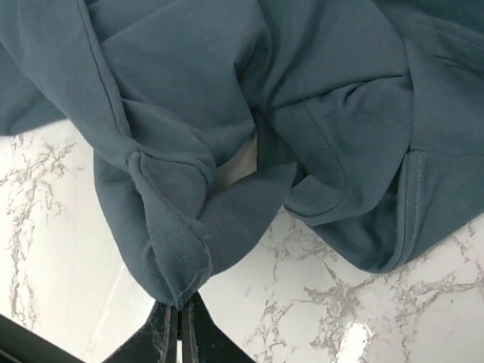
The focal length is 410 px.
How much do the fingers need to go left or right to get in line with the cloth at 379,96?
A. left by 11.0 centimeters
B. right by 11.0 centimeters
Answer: B.
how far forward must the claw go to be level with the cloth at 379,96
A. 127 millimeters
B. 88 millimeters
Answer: A.
